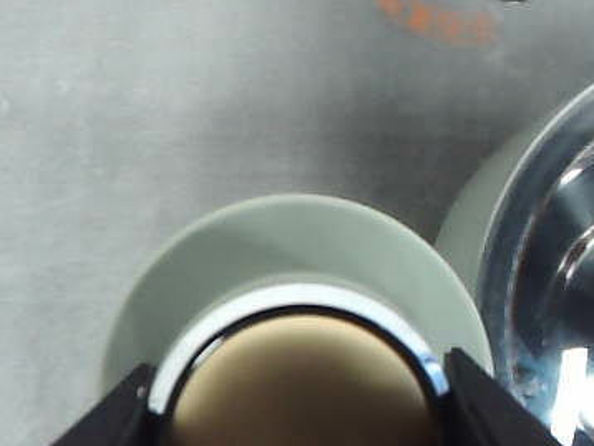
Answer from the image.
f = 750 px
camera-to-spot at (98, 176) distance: 44.5 centimeters
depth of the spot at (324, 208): 11.7 centimeters
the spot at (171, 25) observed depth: 45.3 centimeters
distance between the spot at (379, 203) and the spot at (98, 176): 16.5 centimeters
